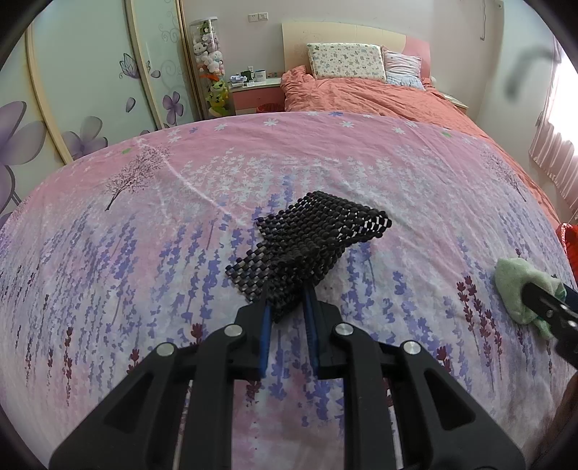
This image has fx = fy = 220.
**Work out how far the spot at pixel [362, 327] is from the camera's viewpoint.**
Approx. 113 millimeters

**Which one is closer to the lens, the spot at pixel [246, 401] or the flowered pink cloth at [216, 162], in this image?**
The spot at pixel [246, 401]

**is the spot at pixel [360, 165] behind the spot at pixel [181, 144] depth-wise
(Y/N)**
N

**Please report the distance between the lens and the spot at pixel [460, 346].**
Approx. 95 millimeters

**What's the camera depth reading for the spot at pixel [327, 186]?**
Approx. 188 millimeters

**Along the viewing direction, how far away is the spot at pixel [176, 331]?**
Approx. 114 millimeters

**So how far is the spot at pixel [181, 144] from the spot at pixel [327, 186]?**
Approx. 218 millimeters

**The spot at pixel [360, 165] is how far from the flowered pink cloth at [216, 162]?**
Approx. 152 millimeters

